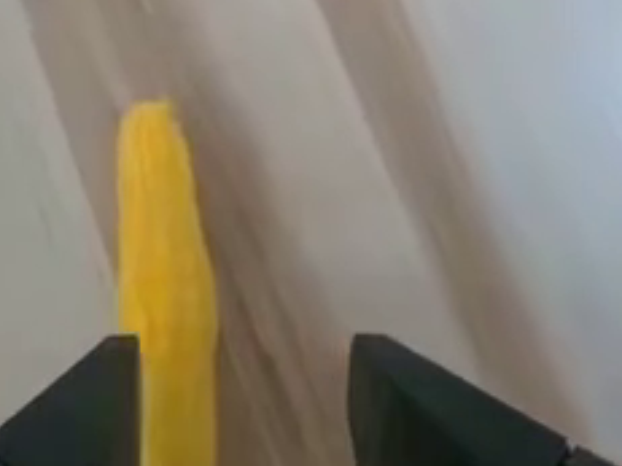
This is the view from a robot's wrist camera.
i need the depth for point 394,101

roughly 129 millimeters

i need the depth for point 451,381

roughly 95 millimeters

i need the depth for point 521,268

roughly 125 millimeters

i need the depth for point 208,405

roughly 121 millimeters

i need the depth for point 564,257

roughly 124 millimeters

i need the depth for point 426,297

roughly 126 millimeters

